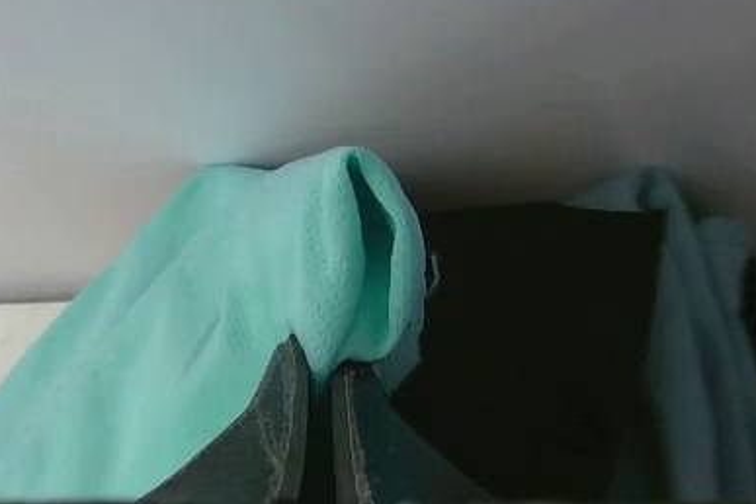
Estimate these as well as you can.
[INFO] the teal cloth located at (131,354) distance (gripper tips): 11.6cm
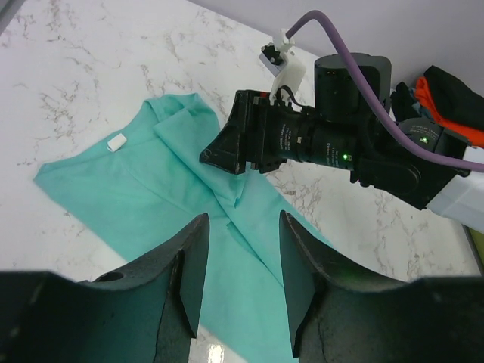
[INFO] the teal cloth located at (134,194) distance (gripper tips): 28.6cm
